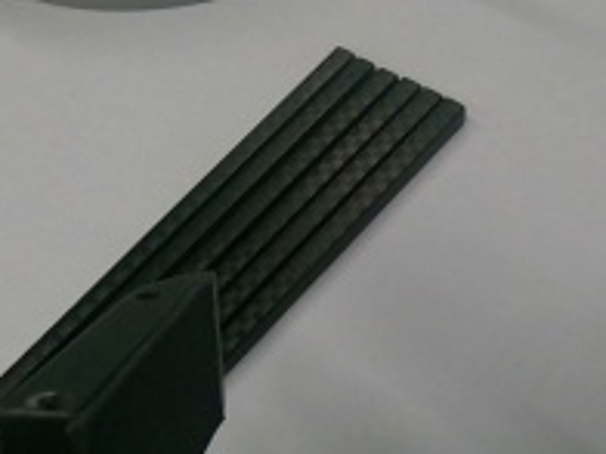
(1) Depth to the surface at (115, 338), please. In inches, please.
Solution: 3.0
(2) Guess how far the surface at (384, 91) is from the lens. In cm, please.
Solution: 16.9
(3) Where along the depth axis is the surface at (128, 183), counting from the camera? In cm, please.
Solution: 17.2
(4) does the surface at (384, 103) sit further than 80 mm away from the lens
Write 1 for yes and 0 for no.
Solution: 1
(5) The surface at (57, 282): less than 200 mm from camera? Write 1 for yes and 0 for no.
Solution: 1
